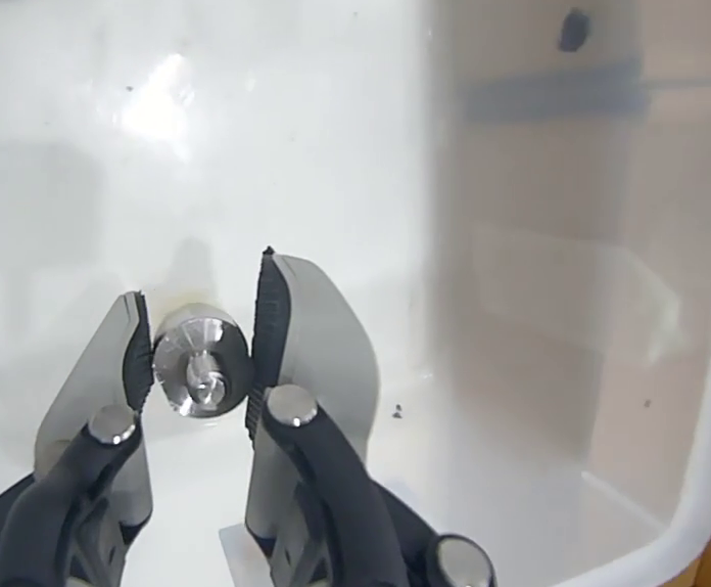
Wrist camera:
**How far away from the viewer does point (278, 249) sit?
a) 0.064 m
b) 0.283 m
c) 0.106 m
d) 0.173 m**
d) 0.173 m

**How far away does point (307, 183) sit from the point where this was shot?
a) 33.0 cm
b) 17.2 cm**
b) 17.2 cm

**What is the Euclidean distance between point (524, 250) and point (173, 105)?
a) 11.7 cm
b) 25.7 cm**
a) 11.7 cm

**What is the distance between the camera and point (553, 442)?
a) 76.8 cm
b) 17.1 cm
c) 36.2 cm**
b) 17.1 cm

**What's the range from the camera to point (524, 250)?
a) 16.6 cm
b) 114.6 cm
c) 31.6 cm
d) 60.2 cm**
a) 16.6 cm

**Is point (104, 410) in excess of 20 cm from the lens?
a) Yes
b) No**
b) No

